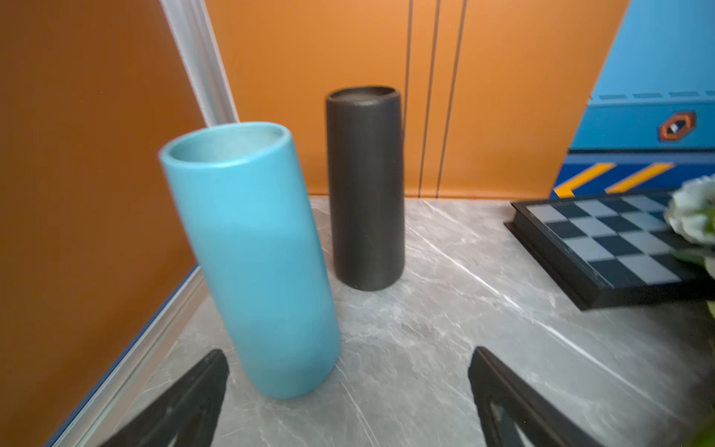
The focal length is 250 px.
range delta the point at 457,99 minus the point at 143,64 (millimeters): 72
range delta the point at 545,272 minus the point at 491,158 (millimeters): -132
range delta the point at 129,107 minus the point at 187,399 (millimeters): 257
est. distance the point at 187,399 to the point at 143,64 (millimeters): 434
